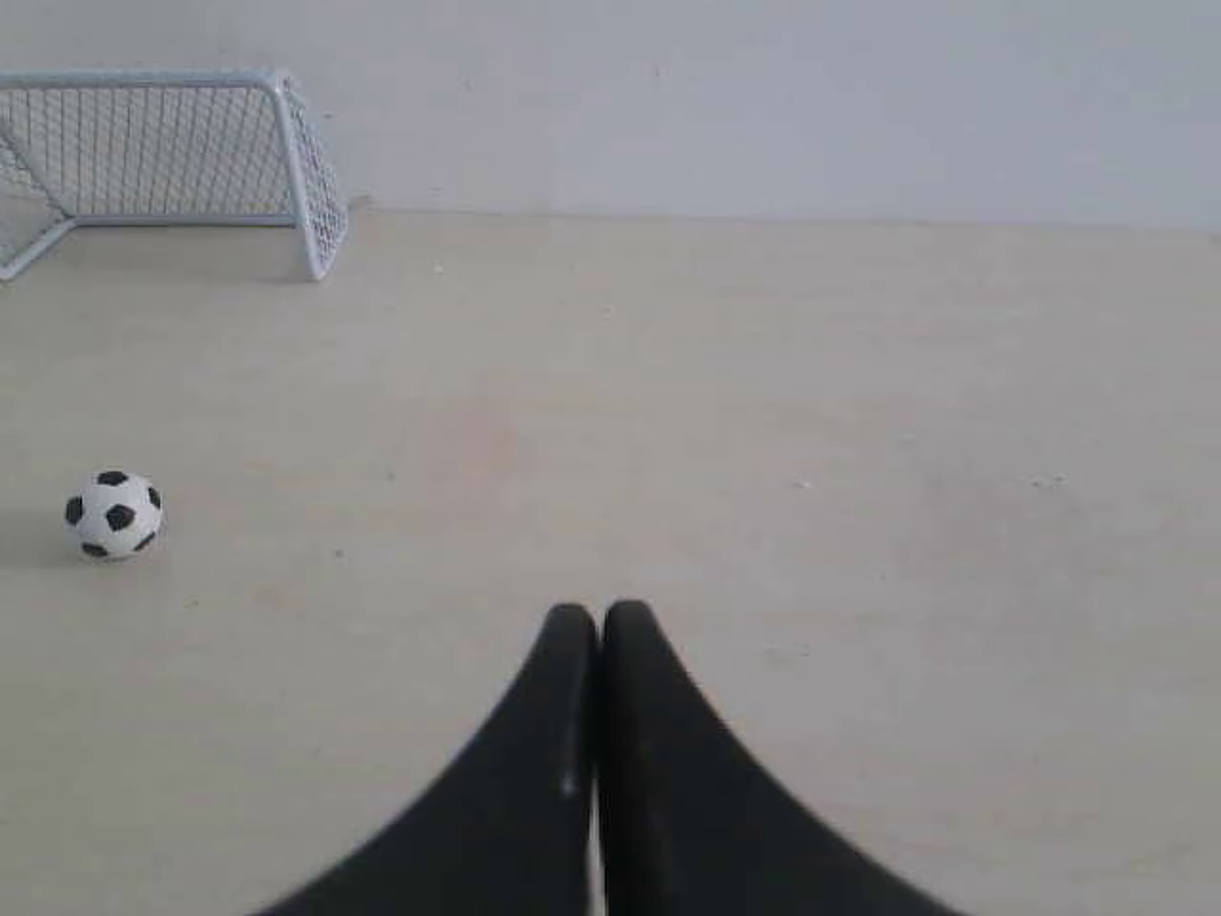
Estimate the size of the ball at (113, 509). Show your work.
Physical size ~ 3.4 cm
Edges: (113, 472), (113, 558)
Size in the image = 558 - 472 = 86 px
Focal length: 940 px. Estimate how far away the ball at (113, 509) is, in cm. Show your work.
Distance = focal length * physical size / size in the image = 940 * 3.4 / 86 = 37.2 cm
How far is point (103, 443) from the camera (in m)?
0.449
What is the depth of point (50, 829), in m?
0.291
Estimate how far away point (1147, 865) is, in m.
0.280
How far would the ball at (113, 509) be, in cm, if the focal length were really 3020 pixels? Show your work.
Distance = focal length * physical size / size in the image = 3020 * 3.4 / 86 = 119.4 cm
